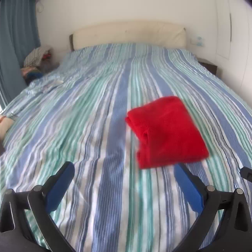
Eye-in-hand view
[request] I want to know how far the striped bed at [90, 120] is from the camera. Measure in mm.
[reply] Estimated at 397 mm.
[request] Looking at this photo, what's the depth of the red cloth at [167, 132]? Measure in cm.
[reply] Roughly 29.0 cm.
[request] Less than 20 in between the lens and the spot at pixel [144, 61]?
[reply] No.
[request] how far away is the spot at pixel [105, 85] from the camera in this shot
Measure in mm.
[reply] Close to 609 mm.
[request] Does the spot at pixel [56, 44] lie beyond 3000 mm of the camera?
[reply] No.
